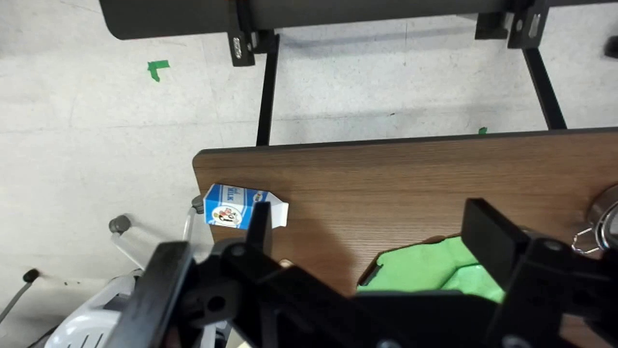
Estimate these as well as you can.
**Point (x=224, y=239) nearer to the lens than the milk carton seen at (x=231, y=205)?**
no

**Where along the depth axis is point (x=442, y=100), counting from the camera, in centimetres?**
I'd estimate 109.9 centimetres.

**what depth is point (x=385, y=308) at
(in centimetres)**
Looks like 8.8 centimetres.

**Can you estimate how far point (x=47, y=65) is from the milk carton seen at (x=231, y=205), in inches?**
Somewhere around 50.4 inches.

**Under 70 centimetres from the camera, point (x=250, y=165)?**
yes

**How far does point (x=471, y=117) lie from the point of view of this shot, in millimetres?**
The depth is 1108 millimetres.

